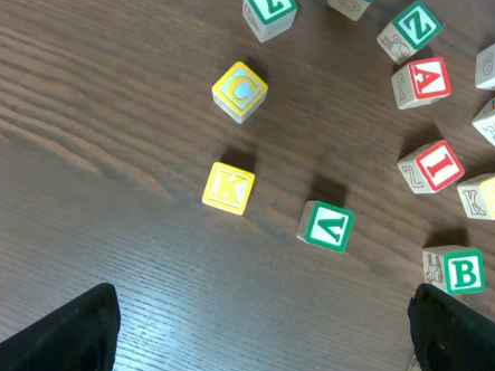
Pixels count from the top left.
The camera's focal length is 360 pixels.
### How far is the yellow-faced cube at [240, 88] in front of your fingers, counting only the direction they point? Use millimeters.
187 mm

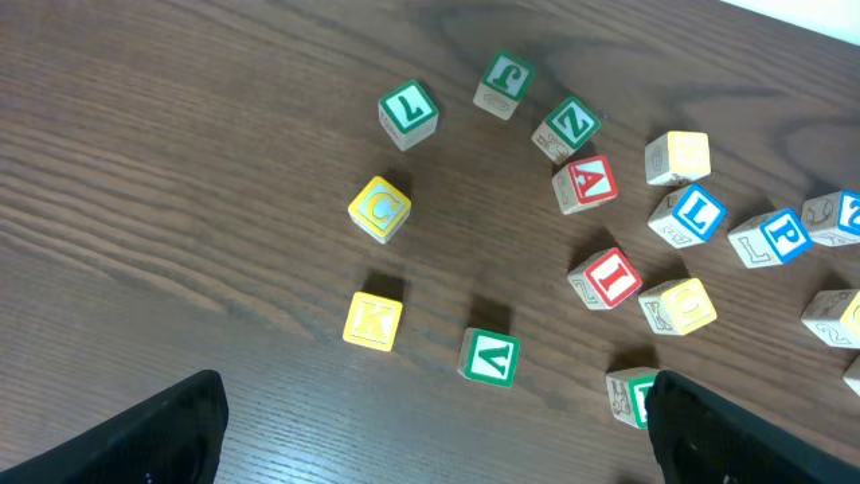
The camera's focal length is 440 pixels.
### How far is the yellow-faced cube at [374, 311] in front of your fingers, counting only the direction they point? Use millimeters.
147 mm

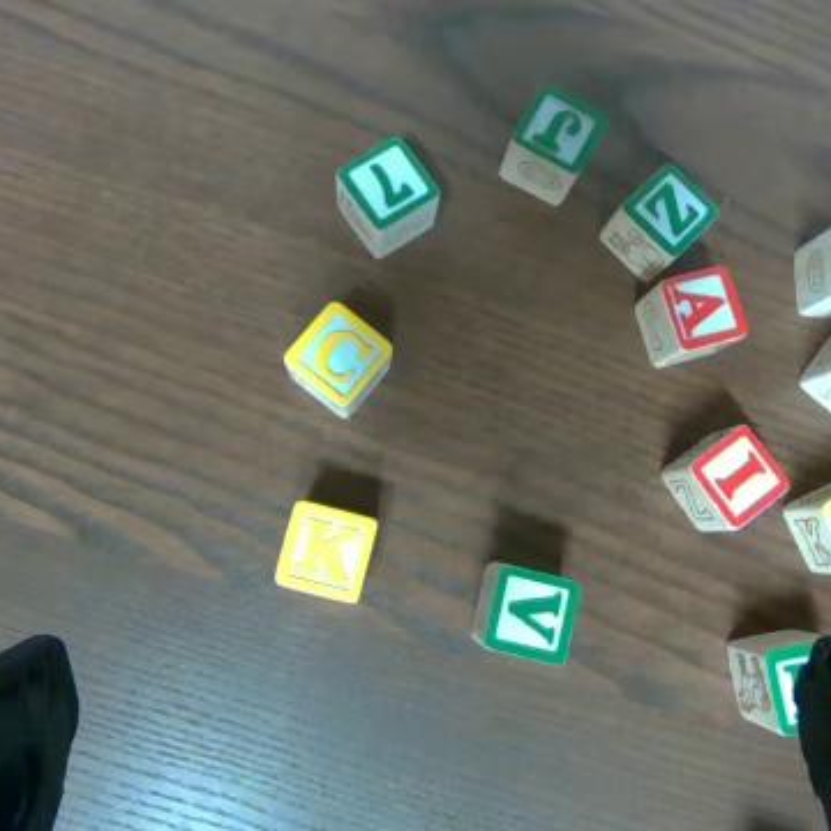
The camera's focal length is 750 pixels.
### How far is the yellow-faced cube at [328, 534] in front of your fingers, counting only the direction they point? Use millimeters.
147 mm

